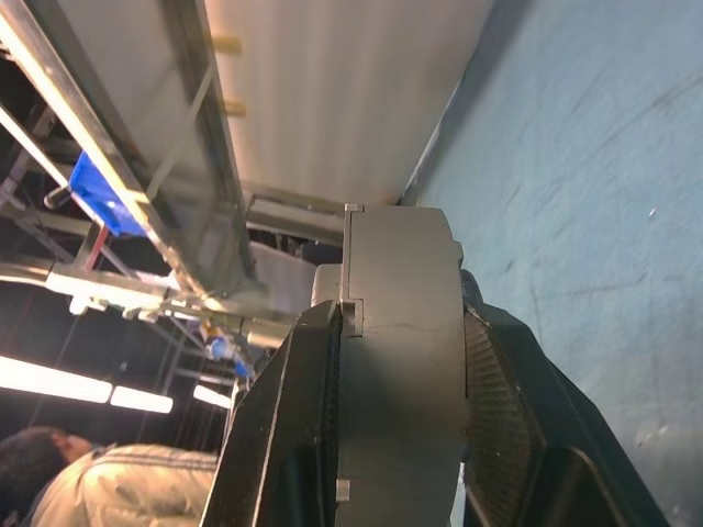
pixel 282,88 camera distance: 85.3 centimeters.
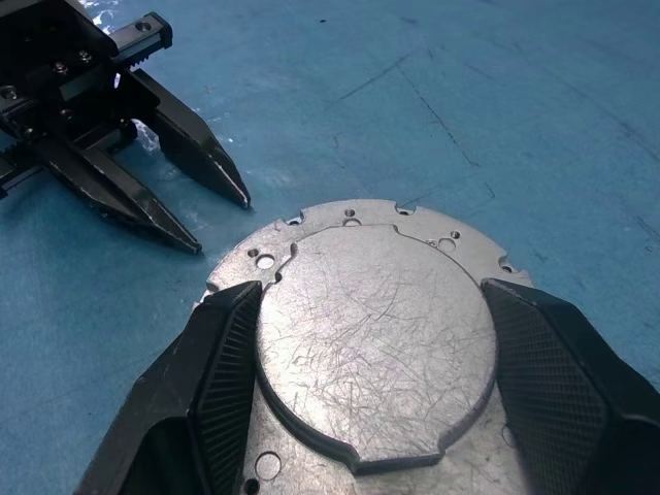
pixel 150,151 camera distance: 19.8 centimeters.
